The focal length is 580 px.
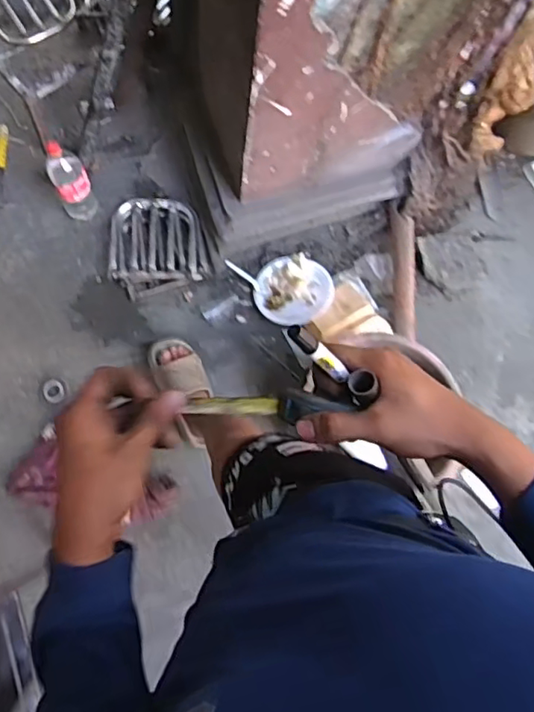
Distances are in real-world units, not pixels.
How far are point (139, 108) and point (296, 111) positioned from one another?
2.673 feet

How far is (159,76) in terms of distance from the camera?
1.775 m

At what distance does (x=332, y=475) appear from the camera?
2.455ft

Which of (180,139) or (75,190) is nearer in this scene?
(75,190)

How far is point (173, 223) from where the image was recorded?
5.434 feet

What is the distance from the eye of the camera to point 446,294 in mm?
1726

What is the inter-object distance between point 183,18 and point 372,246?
85.2cm

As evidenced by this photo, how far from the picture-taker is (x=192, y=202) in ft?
5.453

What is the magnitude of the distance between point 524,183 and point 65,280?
4.641 ft

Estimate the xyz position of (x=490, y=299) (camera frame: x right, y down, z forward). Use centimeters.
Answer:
(63.6, -17.2, 173.9)

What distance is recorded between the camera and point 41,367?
1.566m

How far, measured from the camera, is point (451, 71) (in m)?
1.312

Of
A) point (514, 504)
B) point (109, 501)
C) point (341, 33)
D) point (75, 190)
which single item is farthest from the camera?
point (75, 190)

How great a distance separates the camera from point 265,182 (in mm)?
1424

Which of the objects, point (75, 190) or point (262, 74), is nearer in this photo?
point (262, 74)

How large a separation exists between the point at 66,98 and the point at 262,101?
90.9 centimetres

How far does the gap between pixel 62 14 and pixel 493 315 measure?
1530 mm

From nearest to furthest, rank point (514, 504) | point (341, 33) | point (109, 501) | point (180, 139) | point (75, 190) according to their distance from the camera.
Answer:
point (109, 501)
point (514, 504)
point (341, 33)
point (75, 190)
point (180, 139)

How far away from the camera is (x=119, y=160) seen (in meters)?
1.719

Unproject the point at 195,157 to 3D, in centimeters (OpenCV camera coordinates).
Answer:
(-20.6, -57.6, 159.8)

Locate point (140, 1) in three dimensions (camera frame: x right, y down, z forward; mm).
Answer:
(-341, -963, 1429)

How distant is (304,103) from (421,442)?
0.900 m

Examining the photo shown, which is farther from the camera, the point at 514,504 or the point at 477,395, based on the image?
the point at 477,395
